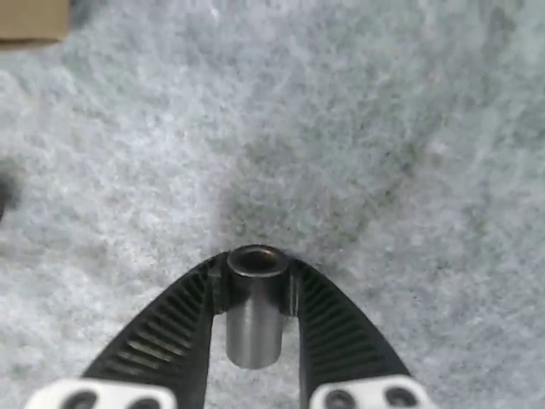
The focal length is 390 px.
(1) Can you tell me whether the surface at column 439, row 125 or the surface at column 443, row 312 is closer to the camera?
Solution: surface at column 439, row 125
(2) Report the depth value at the surface at column 221, row 83. Use millimetres. A rough figure will do.
Solution: 104
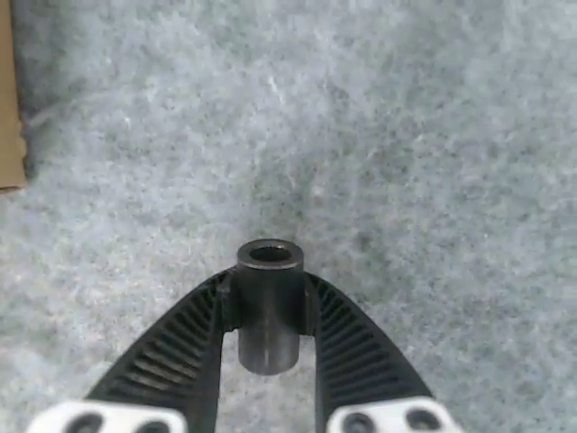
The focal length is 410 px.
(3) Can you tell me whether the surface at column 76, row 100 or the surface at column 159, row 403 is closer to the camera?
Solution: surface at column 159, row 403
(4) Report the depth value at the surface at column 522, row 300. Use millimetres. A rough figure will do.
Solution: 144
